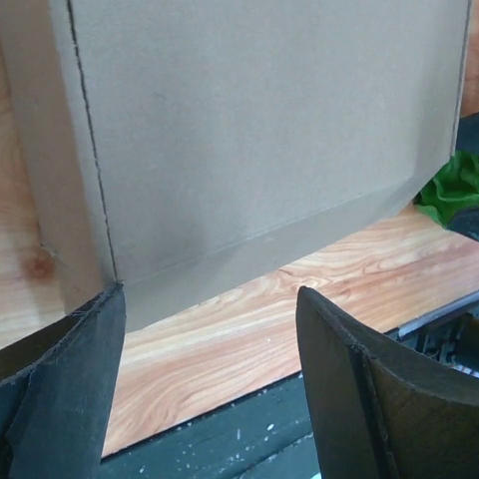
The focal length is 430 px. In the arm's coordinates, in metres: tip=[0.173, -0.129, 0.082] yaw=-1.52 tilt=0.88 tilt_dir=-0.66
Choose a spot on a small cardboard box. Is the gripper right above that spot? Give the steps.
Small cardboard box: at (237, 125)
Spot straight below the gripper: (175, 277)
Gap right in the picture ≈ 0.027 m
Gap up in the picture ≈ 0.057 m
Picture right, in the arm's axes = (cos(yaw), sin(yaw)) = (cos(-1.52), sin(-1.52)) = (0.051, -0.999)
Picture up, in the arm's axes = (-sin(yaw), cos(yaw)) = (0.999, 0.051)
Move = gap right * picture right + gap up * picture up = 0.027 * (0.051, -0.999) + 0.057 * (0.999, 0.051) = (0.058, -0.024) m
Goal = tip + move = (0.173, -0.129) + (0.058, -0.024) = (0.231, -0.153) m
Length of the move = sqrt(0.058^2 + (-0.024)^2) = 0.063 m
Lined up (within 0.02 m)? 0.063 >= 0.02, so no
